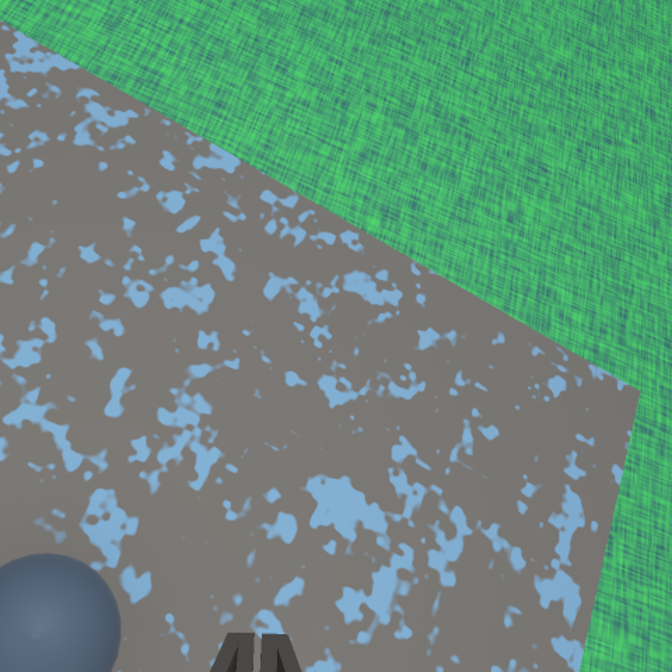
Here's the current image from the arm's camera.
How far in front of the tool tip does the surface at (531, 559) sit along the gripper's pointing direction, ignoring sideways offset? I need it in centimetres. About 11.5 cm along the axis.
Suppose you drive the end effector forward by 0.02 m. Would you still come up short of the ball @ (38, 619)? yes
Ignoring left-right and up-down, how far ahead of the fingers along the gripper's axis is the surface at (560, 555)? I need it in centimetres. The surface at (560, 555) is 11.9 cm ahead.
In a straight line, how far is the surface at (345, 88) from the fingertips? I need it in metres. Roughly 0.261 m.
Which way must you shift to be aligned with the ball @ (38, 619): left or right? Left!
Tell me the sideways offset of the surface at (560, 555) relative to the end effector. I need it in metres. 0.099 m to the right to line up with the surface at (560, 555).
